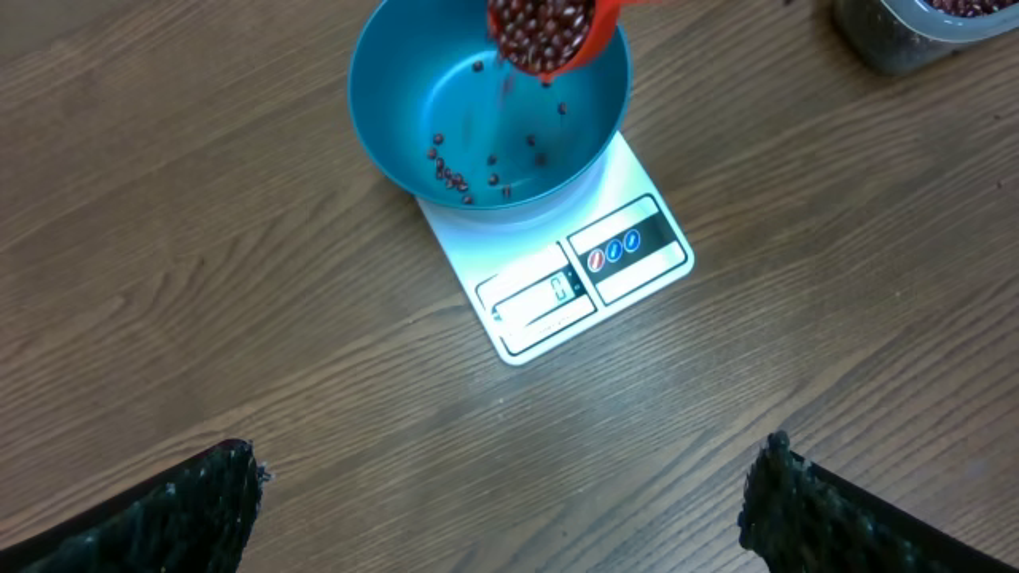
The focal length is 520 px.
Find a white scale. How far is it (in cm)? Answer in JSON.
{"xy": [561, 257], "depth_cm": 36.0}
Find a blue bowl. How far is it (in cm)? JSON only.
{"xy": [419, 94], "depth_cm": 36.1}
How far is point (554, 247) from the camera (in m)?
0.360
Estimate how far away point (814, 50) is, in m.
0.401
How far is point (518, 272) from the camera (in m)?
0.359
